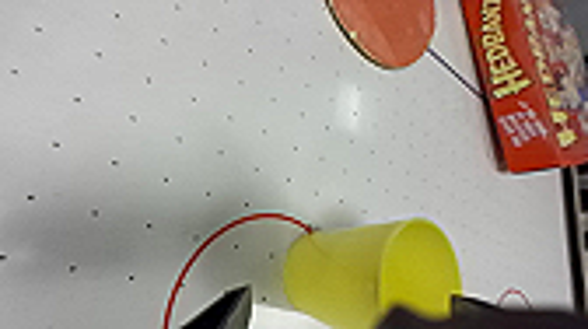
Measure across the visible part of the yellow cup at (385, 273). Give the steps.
Actual size ≈ 10.1 cm
Endpoints: (284, 288), (457, 263)
Size in the image = √((457 - 284)² + (288 - 263)²) = 175 px
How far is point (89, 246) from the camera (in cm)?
14.7
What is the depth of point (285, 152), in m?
0.219
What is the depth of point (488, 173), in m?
0.389
